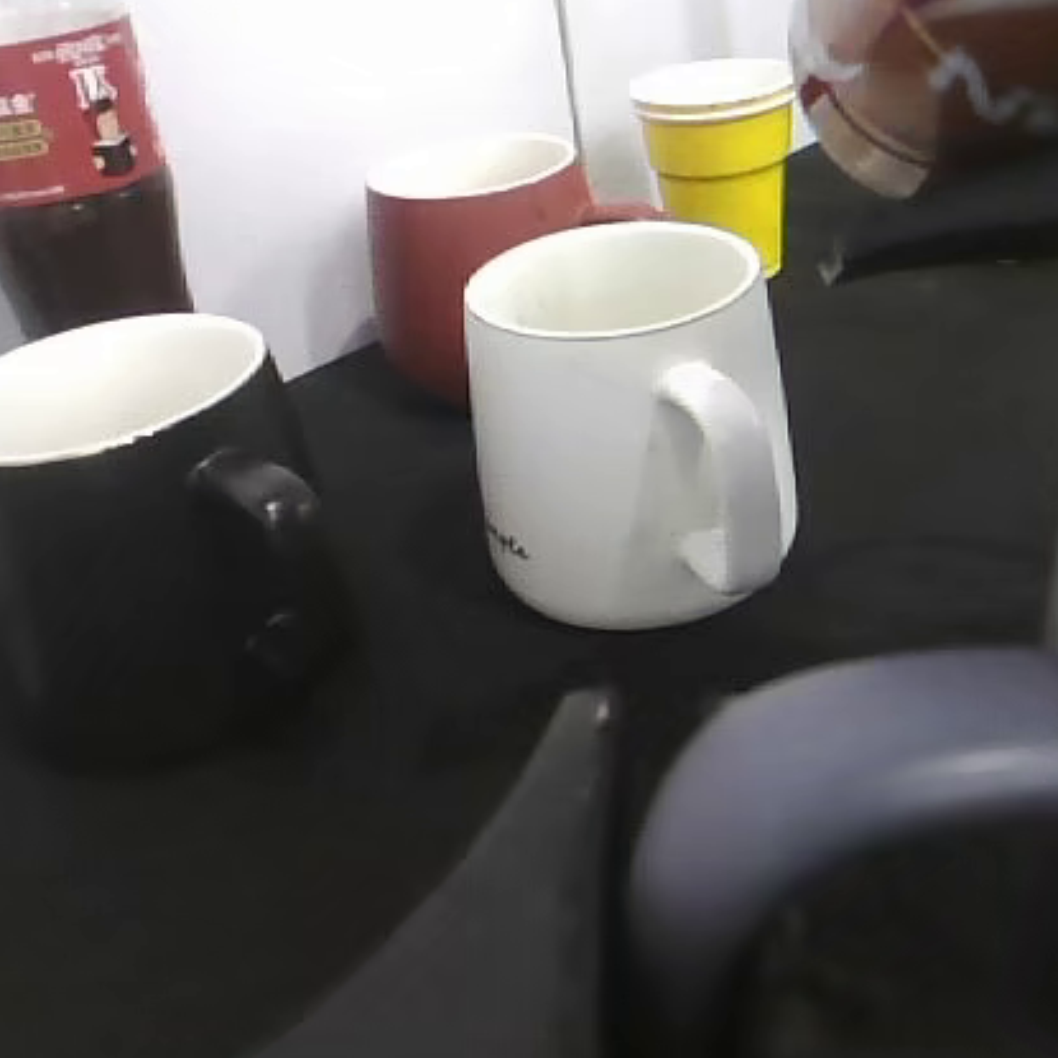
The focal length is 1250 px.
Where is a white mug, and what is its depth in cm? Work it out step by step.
Pixel: (623, 416)
Opposite edges: (475, 440), (785, 409)
Size in pixels = √((785 - 475)² + (440 - 409)²) = 312 px
Physical size ≈ 8.4 cm
Distance from the camera = focal length × physical size / size in pixels = 1250 × 8.4 / 312 = 33.7 cm
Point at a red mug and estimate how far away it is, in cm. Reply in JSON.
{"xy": [475, 240], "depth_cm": 43.9}
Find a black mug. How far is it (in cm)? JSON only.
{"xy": [115, 518], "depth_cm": 28.4}
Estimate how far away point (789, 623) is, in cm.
32.7
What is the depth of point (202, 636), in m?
0.300
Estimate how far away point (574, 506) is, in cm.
32.0
